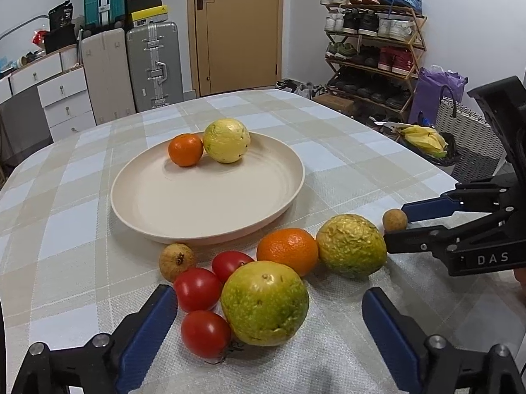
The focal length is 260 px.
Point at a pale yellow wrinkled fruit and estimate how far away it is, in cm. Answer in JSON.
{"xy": [227, 141], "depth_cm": 31.8}
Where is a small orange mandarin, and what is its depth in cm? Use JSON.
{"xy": [186, 149], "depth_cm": 32.7}
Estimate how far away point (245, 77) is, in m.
3.06
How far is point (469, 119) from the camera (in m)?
0.82
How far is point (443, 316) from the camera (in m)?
0.18
